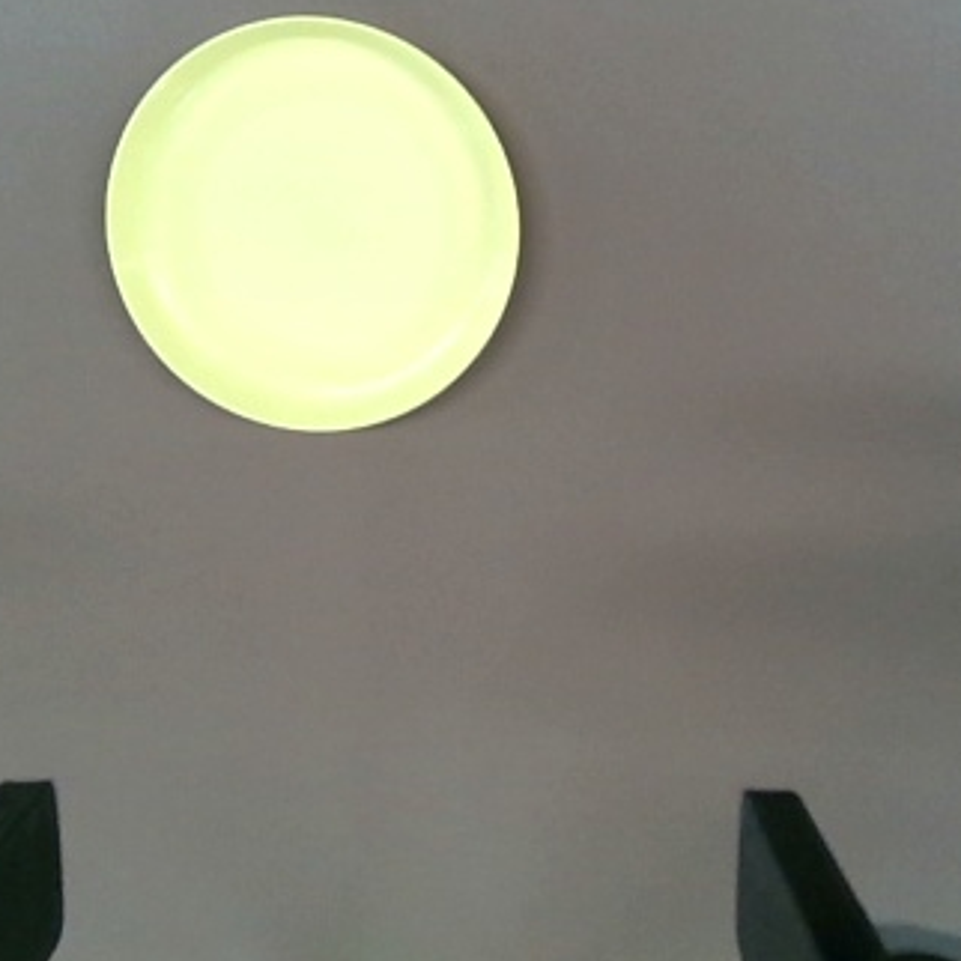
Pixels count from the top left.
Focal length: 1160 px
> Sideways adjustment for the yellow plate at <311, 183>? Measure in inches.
Left: 2.6 in
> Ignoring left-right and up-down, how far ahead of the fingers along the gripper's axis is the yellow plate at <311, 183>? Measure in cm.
37.9 cm
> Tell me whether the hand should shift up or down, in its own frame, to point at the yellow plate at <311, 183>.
Up
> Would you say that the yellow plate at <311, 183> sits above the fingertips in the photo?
Yes
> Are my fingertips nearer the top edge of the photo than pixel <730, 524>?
No
